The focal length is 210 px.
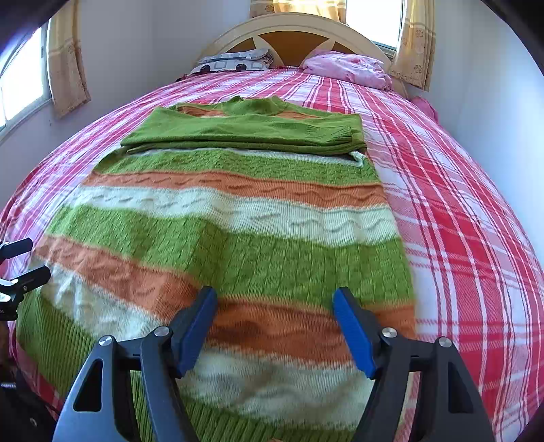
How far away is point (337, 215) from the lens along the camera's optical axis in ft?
0.532

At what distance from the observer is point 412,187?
21.6 cm

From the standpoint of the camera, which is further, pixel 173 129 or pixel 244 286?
pixel 173 129

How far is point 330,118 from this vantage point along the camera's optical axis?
319 mm

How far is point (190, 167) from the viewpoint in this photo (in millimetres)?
211

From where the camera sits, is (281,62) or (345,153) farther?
(281,62)

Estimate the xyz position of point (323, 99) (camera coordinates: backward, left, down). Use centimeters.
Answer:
(-49.1, -14.0, -38.4)

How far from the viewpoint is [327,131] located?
0.257 metres

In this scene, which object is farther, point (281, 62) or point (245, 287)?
point (281, 62)

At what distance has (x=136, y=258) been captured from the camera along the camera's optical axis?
0.420ft

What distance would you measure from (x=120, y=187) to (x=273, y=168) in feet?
0.597

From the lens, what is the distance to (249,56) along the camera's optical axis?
1.052 m

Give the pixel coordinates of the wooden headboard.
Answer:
(292, 37)

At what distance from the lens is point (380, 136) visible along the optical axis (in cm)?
32.5

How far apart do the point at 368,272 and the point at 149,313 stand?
14.3 cm

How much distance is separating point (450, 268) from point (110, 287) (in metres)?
0.272

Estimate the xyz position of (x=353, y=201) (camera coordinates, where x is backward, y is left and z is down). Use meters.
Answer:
(-0.176, -0.071, -0.030)

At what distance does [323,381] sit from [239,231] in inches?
4.39
